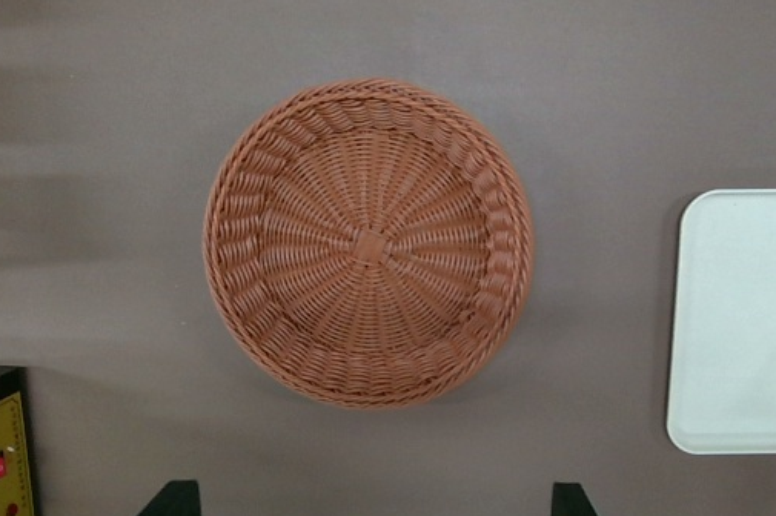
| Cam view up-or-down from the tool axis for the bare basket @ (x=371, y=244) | Up. |
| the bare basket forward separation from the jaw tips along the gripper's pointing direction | 16.4 inches. |
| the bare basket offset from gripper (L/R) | 1.5 inches to the left. |
